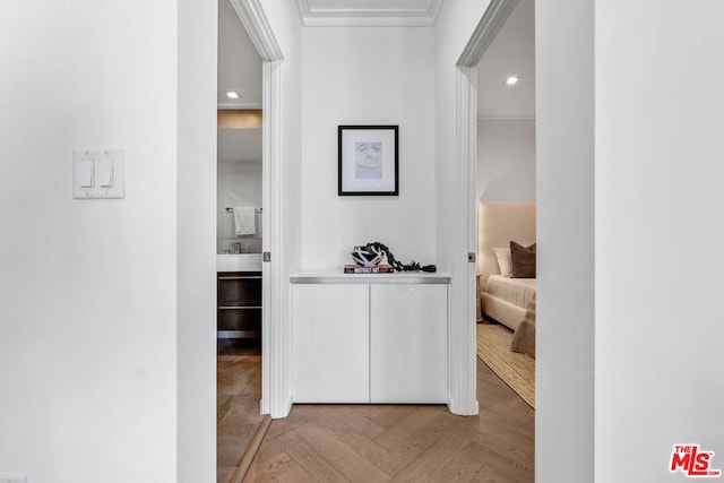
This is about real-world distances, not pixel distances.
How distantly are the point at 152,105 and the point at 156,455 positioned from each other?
86 centimetres

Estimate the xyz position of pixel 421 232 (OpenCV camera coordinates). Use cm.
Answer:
(46, -7, 278)

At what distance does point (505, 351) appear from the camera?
11.1ft

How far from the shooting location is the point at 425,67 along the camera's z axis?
2758mm

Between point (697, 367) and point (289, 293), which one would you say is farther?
point (289, 293)

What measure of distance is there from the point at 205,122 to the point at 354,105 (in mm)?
1877

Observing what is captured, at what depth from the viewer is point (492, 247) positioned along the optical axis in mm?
4797

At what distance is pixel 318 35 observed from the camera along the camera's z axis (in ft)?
9.00

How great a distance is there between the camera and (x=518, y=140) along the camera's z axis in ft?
15.8

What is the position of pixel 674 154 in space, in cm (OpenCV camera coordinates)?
(73, -20, 84)

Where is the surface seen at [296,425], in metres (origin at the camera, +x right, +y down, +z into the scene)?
(-0.37, 1.05, 2.05)

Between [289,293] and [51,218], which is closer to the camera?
[51,218]

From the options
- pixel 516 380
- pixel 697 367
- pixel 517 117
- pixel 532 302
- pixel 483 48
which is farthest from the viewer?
pixel 517 117

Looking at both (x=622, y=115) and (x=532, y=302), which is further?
(x=532, y=302)

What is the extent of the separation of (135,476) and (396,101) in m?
2.64

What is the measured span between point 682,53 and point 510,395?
2.21m

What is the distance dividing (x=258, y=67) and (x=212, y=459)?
3206 millimetres

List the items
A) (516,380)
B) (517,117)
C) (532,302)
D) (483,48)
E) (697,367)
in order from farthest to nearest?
(517,117)
(532,302)
(516,380)
(483,48)
(697,367)

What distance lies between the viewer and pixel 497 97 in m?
4.31

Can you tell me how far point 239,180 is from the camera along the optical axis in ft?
12.8

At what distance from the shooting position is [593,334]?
0.89 m

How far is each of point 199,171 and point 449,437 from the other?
181 cm

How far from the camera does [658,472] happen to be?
33.4 inches
